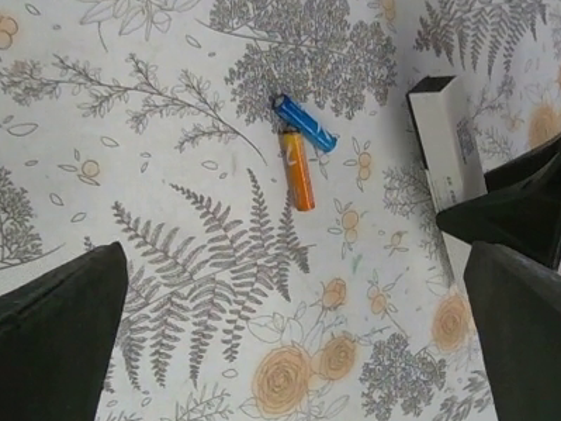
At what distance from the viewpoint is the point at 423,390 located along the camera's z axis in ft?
1.368

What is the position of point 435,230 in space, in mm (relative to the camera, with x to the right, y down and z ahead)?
(105, 13, 405)

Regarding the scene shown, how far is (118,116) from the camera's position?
269 millimetres

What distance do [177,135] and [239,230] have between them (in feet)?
0.195

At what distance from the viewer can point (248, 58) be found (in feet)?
0.997

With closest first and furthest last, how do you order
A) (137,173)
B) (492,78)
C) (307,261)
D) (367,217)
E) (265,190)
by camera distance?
(137,173) → (265,190) → (307,261) → (367,217) → (492,78)

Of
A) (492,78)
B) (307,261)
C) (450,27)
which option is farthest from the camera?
(492,78)

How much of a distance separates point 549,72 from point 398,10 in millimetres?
177

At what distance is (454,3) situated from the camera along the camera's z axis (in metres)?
0.392

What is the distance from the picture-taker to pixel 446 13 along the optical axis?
0.388 metres

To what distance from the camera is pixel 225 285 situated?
1.025 ft

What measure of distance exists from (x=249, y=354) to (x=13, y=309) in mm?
236

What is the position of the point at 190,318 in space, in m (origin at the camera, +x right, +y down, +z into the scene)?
(-0.044, 0.053, 0.303)

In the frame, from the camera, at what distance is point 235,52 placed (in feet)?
0.983

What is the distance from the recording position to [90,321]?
12.7cm

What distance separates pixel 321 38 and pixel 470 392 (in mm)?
285

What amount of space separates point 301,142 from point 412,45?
0.112 metres

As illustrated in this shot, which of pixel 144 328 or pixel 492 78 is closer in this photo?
pixel 144 328

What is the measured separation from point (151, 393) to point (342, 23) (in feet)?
0.722

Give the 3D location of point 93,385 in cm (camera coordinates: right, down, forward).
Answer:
(-3.9, 3.6, 12.9)

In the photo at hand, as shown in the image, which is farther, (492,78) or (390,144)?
(492,78)

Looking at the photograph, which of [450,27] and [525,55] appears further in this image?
[525,55]

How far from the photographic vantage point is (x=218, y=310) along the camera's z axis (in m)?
0.312
